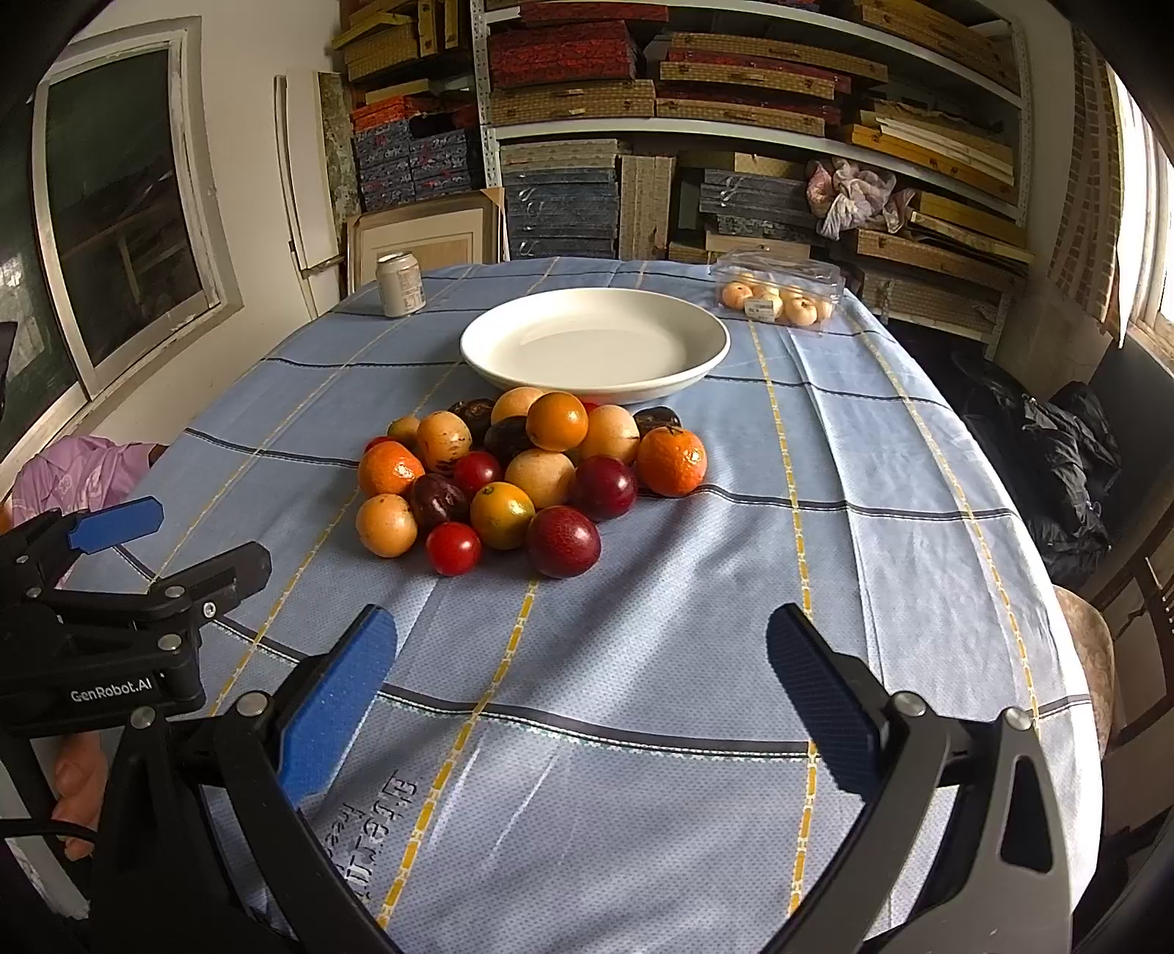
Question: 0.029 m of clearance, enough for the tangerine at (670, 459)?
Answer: no

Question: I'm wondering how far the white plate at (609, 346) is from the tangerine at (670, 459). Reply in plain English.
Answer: 0.221 m or so.

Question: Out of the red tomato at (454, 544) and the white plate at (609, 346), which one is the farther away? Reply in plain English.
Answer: The white plate is the farther one.

